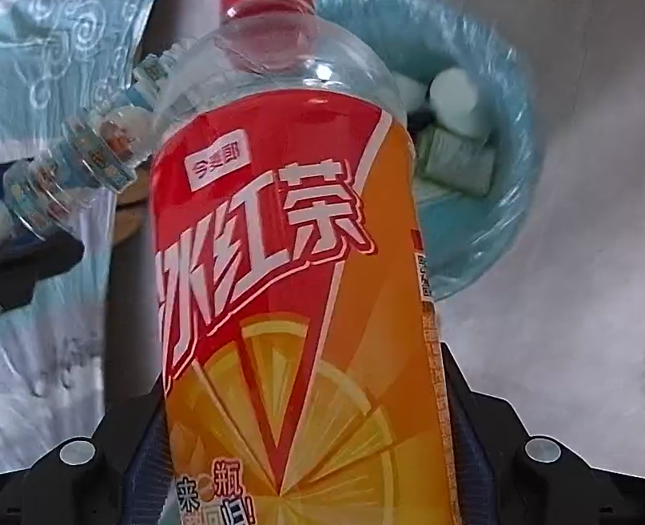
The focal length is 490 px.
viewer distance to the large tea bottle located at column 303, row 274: 83 mm
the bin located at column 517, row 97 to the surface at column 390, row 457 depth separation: 216 mm
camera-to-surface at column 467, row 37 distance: 299 mm
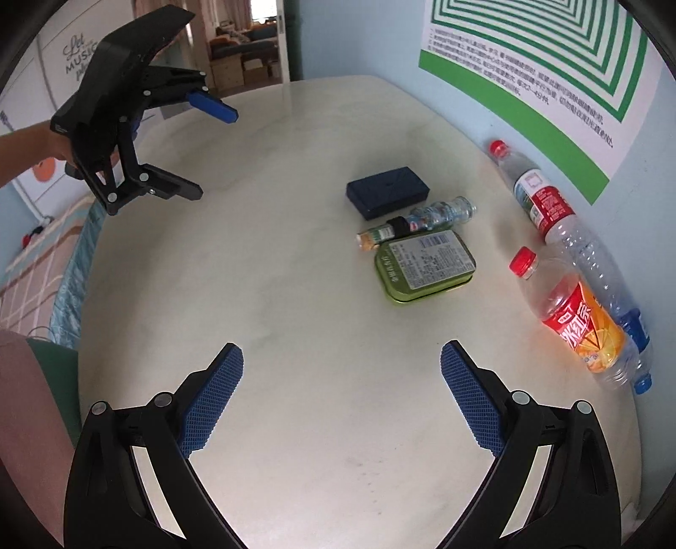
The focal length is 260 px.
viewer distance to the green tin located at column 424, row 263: 224 mm
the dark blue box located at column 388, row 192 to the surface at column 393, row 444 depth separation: 111 mm
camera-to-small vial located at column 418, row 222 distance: 245 mm
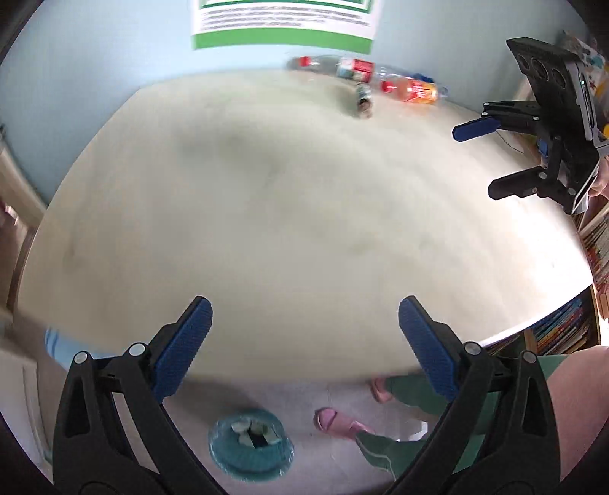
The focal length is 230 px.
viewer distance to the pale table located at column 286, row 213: 262 mm
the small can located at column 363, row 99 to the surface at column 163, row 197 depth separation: 135 mm
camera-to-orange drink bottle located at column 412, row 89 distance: 440 mm
